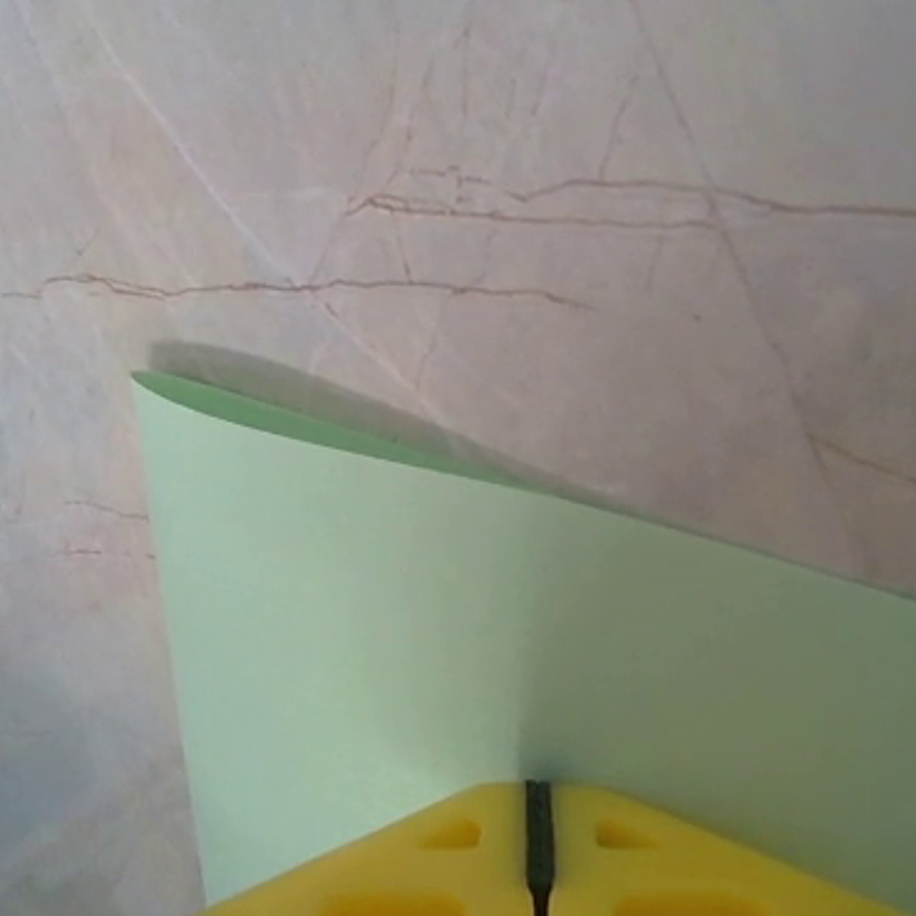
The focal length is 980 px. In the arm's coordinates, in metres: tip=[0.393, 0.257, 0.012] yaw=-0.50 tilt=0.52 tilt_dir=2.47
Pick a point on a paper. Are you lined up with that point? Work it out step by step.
Paper: pixel (403, 626)
Spot straight below the gripper: (548, 827)
Offset right in the picture: about -0.013 m
Offset up in the picture: about 0.020 m
Picture right, in the arm's axes = (cos(yaw), sin(yaw)) = (cos(-0.50), sin(-0.50)) = (0.878, -0.479)
Picture up, in the arm's axes = (-sin(yaw), cos(yaw)) = (0.479, 0.878)
Move = offset right * picture right + offset up * picture up = -0.013 * (0.878, -0.479) + 0.020 * (0.479, 0.878) = (-0.002, 0.024) m
Target = tip + move = (0.393, 0.257) + (-0.002, 0.024) = (0.391, 0.281) m
Distance to move = sqrt((-0.002)^2 + 0.024^2) = 0.024 m
Lined up (within 0.02 m)? 0.024 >= 0.02, so no
